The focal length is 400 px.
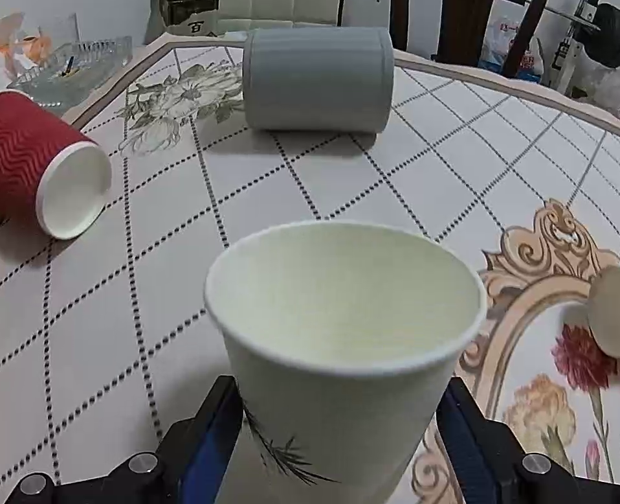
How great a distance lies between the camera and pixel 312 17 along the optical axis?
1.04m

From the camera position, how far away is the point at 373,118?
27.4 centimetres

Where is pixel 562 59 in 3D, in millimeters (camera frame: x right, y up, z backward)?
(1289, 1048, -1612)

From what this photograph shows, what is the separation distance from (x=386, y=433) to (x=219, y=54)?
448 millimetres

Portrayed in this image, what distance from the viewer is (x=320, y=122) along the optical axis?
282mm

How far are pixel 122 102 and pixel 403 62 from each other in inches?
12.19

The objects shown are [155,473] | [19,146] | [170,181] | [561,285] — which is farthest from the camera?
[170,181]

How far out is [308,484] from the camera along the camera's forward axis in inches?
3.90

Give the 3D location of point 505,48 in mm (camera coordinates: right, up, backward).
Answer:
(898, 989, -1554)

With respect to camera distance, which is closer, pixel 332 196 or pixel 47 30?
pixel 332 196

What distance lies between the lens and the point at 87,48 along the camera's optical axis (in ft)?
1.36

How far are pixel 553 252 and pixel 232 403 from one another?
23.5 cm

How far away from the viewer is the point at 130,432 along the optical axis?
0.15 meters

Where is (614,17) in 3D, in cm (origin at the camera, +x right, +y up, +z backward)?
(136.5, 113.7, -119.9)

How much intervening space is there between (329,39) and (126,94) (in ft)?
0.75

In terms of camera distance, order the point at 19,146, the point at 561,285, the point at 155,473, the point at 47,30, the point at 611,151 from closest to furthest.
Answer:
1. the point at 155,473
2. the point at 19,146
3. the point at 561,285
4. the point at 611,151
5. the point at 47,30

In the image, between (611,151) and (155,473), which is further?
(611,151)

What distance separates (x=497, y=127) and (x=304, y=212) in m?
0.22

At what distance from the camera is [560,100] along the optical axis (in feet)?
1.34

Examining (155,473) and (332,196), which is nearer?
(155,473)

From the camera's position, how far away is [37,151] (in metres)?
0.19

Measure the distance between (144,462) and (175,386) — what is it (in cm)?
10.7

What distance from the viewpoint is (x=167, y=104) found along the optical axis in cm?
33.8
